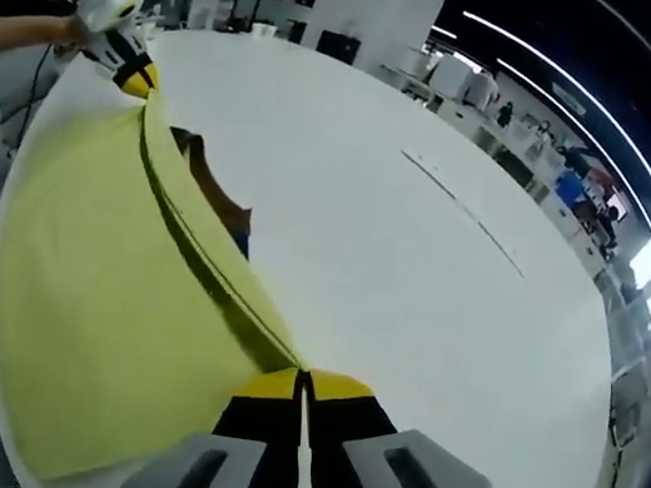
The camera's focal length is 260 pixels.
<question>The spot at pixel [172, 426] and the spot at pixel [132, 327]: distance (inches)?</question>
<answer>2.3 inches</answer>
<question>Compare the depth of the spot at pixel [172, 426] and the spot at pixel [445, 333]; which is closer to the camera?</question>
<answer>the spot at pixel [172, 426]</answer>
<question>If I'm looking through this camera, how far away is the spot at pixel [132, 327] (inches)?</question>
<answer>4.4 inches</answer>
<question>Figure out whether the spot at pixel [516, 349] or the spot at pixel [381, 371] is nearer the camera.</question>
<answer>the spot at pixel [381, 371]</answer>
